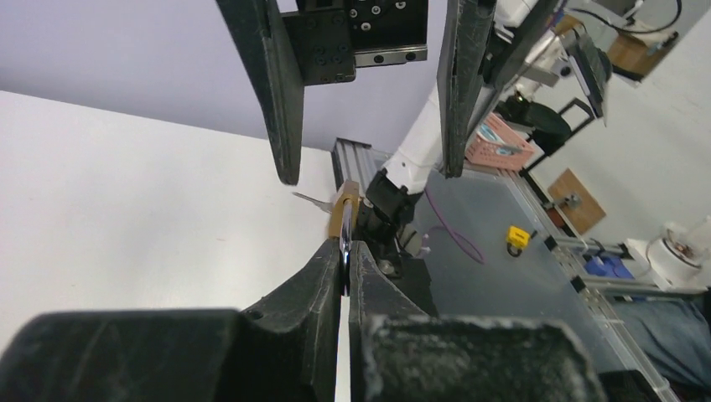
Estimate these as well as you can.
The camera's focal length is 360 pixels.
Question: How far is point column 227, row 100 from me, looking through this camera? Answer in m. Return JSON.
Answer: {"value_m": 0.78}

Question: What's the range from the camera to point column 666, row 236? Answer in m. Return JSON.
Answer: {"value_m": 0.89}

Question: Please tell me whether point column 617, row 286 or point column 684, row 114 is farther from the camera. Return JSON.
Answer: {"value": "point column 684, row 114"}

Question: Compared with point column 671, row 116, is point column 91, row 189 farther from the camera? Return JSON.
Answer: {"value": false}

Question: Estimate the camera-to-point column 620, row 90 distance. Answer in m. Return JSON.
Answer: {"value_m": 2.34}

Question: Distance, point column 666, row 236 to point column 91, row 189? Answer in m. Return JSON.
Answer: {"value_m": 1.23}

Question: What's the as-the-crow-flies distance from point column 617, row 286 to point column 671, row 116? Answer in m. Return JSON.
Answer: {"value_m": 1.82}

